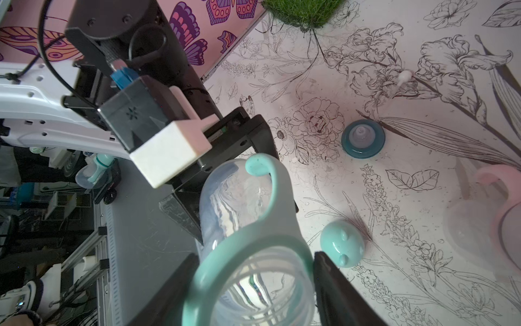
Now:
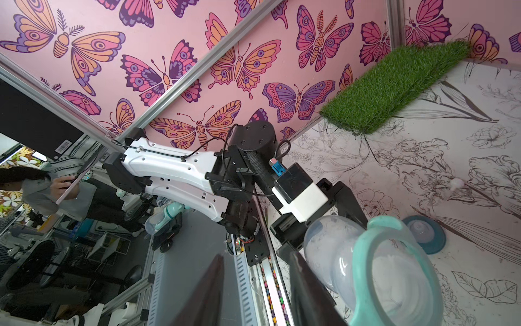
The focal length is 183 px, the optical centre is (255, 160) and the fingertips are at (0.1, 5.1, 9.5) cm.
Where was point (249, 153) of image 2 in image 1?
[105, 44]
